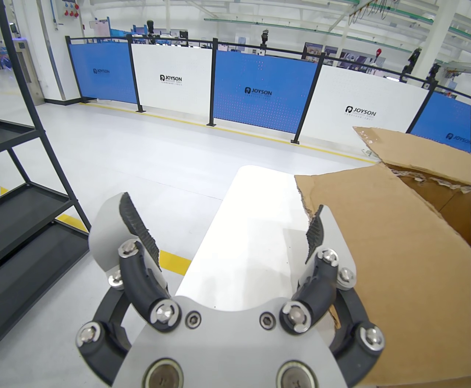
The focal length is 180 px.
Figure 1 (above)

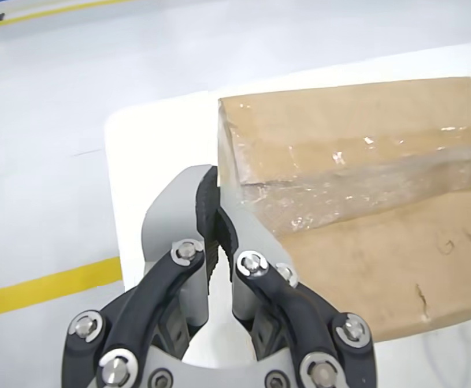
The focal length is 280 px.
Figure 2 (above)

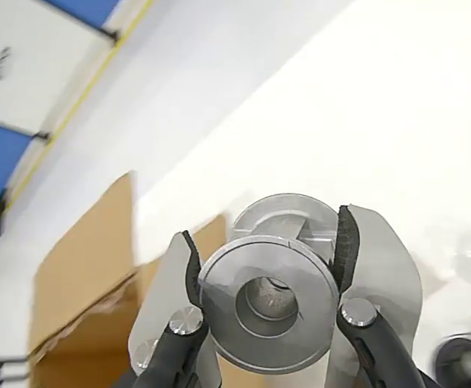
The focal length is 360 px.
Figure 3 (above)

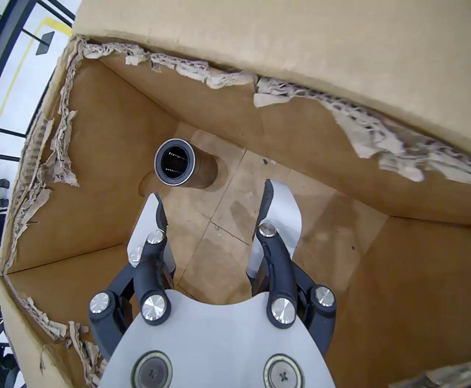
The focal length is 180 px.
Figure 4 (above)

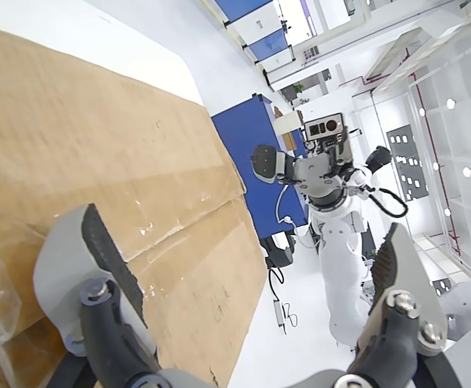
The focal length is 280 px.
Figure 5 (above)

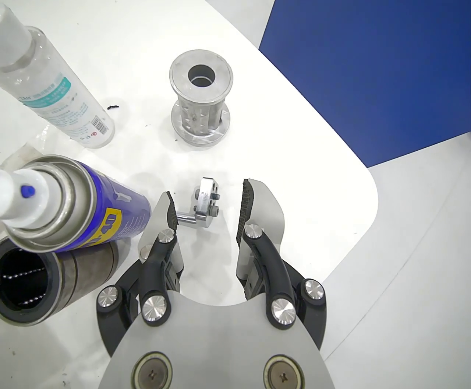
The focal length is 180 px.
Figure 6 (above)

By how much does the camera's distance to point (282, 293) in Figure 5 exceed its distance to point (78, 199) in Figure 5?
306.8 cm.

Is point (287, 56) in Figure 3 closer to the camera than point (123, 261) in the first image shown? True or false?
False.

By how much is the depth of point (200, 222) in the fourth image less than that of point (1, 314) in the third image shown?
352.4 cm.

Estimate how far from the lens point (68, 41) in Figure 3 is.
323.7 cm.

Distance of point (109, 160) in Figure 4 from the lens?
19.8 cm.

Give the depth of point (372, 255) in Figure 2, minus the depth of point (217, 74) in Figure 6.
7.2 cm.

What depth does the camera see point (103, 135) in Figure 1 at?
222.5 cm.

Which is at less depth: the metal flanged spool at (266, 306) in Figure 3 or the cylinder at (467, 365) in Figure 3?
The metal flanged spool.

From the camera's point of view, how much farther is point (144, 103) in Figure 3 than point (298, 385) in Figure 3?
217.4 cm.

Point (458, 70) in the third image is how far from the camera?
32.0 cm.

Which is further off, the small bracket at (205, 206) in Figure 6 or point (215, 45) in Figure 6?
Point (215, 45) in Figure 6.

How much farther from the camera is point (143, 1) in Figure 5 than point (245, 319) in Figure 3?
234.2 cm.

